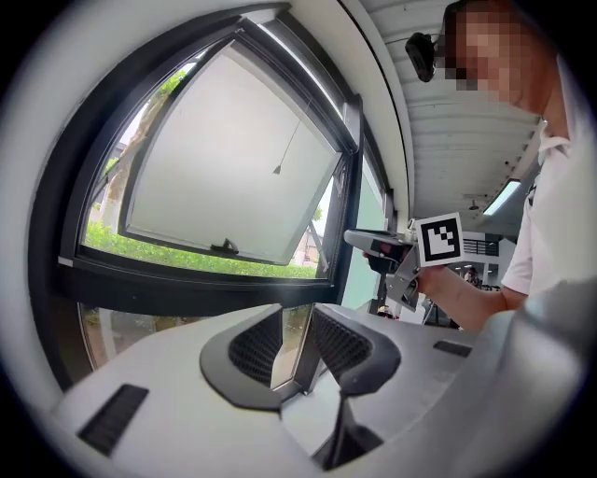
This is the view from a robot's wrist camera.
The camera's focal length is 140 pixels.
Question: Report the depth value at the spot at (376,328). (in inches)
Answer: 2.6 inches

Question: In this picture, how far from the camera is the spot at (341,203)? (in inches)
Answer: 28.0 inches

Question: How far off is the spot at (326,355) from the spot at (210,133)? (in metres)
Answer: 0.631 metres

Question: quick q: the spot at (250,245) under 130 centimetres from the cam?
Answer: yes

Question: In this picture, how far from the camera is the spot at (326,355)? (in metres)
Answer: 0.088 metres

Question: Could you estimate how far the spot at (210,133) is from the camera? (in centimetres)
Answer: 38.1 centimetres

